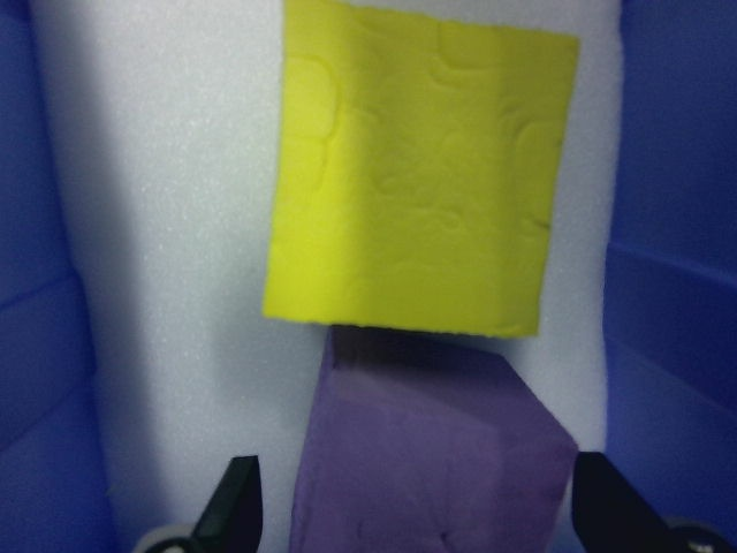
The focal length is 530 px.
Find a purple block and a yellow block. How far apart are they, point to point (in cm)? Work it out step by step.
Purple block: at (433, 454), depth ≈ 11.9 cm
Yellow block: at (423, 123), depth ≈ 10.4 cm
Offset in the image plane ≈ 7.0 cm
Depth offset = 11.9 - 10.4 = 1.5 cm
Distance = √(offset in the image plane² + depth offset²) = √(7.0² + 1.5²) = 7.2 cm
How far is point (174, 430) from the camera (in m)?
0.175
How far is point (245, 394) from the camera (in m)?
0.175
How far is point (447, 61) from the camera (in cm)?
10.2
